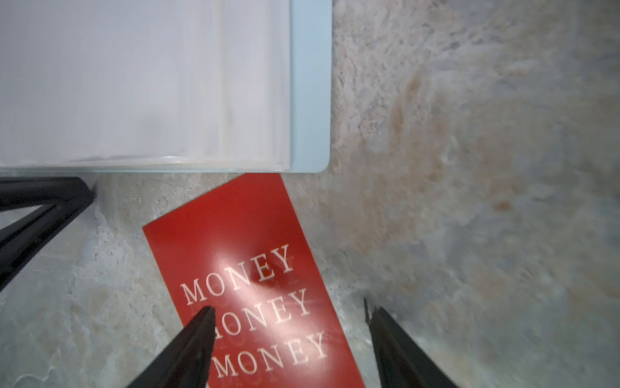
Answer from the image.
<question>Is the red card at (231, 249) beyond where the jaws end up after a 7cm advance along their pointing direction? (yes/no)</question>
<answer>No.</answer>
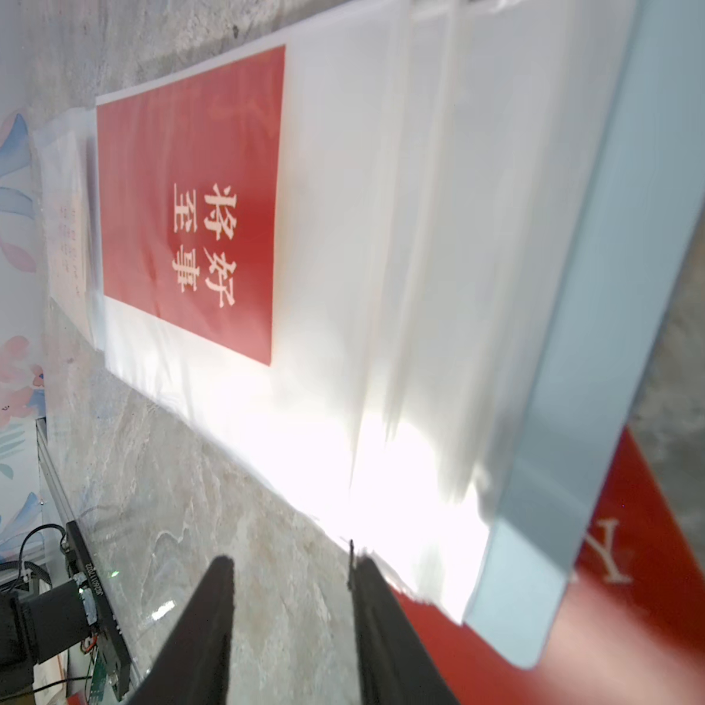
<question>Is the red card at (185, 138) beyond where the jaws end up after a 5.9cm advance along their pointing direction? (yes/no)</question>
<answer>Yes.</answer>
